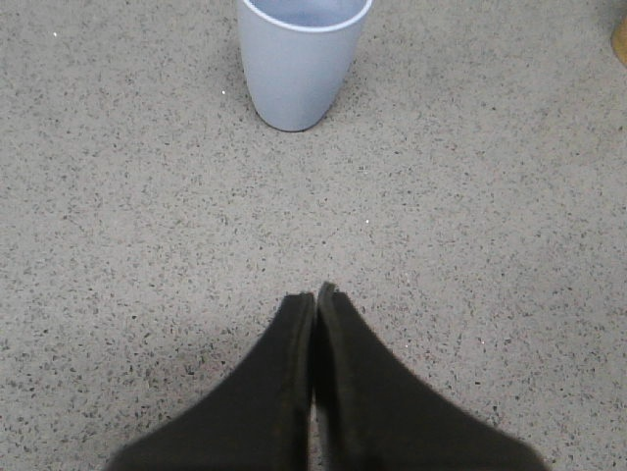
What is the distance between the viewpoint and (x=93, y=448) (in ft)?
0.801

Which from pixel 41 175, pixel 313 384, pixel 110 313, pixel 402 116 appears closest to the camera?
pixel 313 384

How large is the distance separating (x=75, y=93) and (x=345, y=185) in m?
0.202

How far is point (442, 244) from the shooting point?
0.324m

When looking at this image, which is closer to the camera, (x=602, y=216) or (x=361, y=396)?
(x=361, y=396)

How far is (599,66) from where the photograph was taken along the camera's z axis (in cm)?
42.7

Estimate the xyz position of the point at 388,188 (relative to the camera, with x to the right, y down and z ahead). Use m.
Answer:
(0.052, -0.018, 0.340)

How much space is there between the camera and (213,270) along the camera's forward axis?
296 mm

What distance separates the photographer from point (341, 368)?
83 mm

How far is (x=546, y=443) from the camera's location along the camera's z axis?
0.896ft

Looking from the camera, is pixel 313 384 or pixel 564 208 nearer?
pixel 313 384

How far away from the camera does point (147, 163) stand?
32.5 centimetres

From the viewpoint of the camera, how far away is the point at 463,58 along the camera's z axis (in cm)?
41.0

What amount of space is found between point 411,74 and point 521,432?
0.269 m

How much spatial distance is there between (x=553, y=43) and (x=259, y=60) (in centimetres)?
29.3

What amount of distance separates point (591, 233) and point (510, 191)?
0.061 meters

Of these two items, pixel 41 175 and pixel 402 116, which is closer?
pixel 41 175

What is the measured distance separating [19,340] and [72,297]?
34 mm

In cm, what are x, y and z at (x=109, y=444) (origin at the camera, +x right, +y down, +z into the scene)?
(-10.4, 11.7, 24.6)

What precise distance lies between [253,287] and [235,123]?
12.6 cm

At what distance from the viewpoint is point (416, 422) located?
0.214 feet

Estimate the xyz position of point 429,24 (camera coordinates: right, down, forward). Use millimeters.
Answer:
(101, -167, 426)

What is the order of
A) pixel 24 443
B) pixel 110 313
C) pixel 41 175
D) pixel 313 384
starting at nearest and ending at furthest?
pixel 313 384
pixel 24 443
pixel 110 313
pixel 41 175
